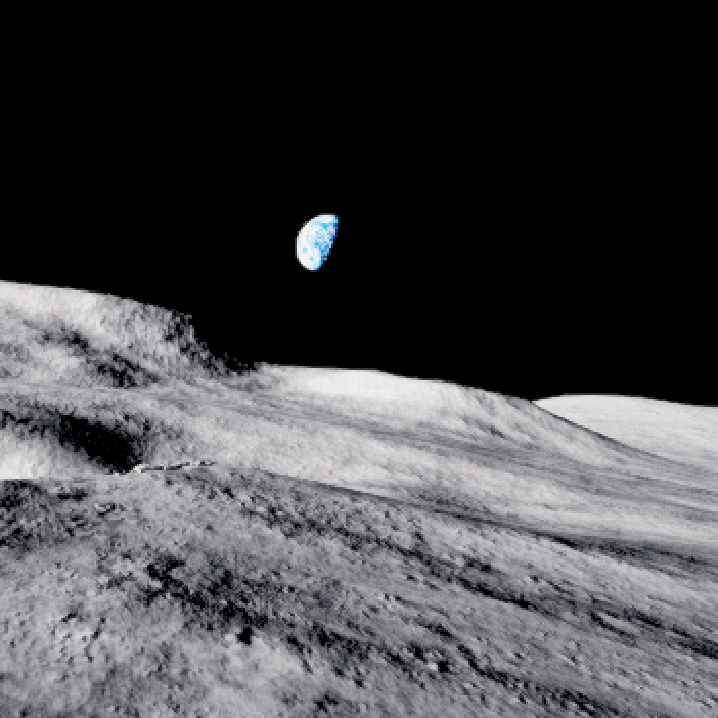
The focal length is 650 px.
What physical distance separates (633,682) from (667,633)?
9333 millimetres

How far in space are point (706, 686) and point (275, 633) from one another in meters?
13.5

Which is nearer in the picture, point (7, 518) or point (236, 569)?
point (236, 569)

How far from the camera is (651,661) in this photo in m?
22.4

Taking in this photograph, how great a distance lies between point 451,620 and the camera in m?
23.4

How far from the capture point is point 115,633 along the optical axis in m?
16.1

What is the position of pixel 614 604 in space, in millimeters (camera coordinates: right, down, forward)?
(11987, 12002, 31511)

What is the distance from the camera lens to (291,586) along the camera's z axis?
25.0 m

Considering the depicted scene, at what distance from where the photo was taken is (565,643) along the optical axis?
22826 mm

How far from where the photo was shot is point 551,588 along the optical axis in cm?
3278

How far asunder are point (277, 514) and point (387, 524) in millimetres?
7716

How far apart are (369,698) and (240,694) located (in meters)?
3.16

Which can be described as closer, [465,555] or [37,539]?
[37,539]

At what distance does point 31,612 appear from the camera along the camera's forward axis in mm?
16615

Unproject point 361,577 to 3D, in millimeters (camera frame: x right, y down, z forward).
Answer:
(14, 10054, 28490)

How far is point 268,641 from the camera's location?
17603mm

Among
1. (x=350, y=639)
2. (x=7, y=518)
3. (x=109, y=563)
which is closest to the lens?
(x=350, y=639)

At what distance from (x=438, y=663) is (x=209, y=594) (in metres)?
8.30

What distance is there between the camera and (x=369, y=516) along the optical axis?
148 feet

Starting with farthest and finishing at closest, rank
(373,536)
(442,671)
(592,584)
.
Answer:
(373,536) > (592,584) > (442,671)

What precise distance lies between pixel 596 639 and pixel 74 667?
18993mm

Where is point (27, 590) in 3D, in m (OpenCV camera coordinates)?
(-10.55, 7.41, 18.75)

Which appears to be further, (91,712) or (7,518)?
(7,518)
